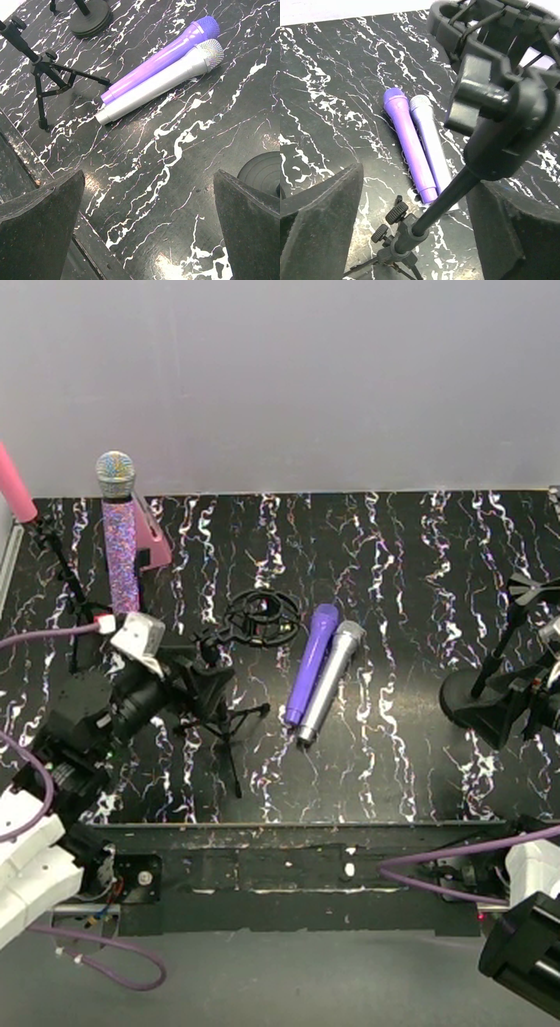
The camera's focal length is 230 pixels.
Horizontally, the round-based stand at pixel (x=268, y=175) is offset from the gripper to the right.
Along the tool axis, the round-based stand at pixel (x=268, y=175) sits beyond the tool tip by 0.08 meters.
